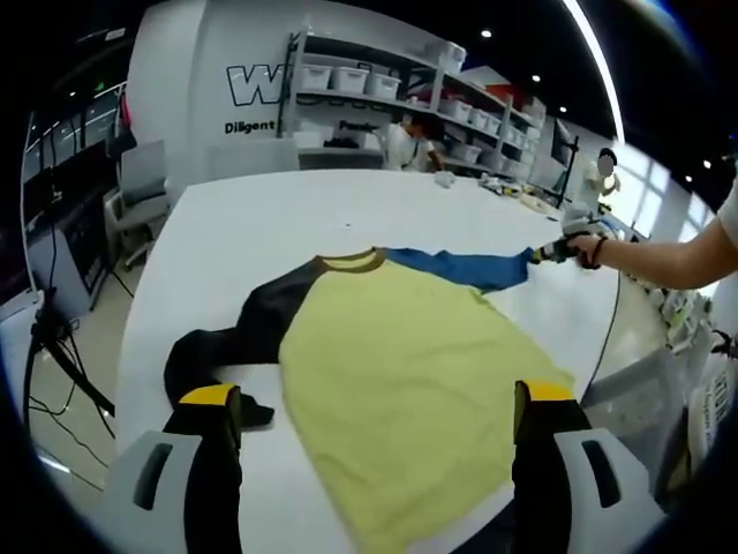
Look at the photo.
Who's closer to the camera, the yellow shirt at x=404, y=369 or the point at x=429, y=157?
yellow shirt at x=404, y=369

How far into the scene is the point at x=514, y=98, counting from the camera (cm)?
333.2

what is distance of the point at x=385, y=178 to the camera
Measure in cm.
102.6

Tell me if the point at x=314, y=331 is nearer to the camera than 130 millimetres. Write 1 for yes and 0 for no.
0

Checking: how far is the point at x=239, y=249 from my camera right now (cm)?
42.4

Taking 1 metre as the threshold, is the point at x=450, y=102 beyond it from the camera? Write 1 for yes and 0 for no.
1

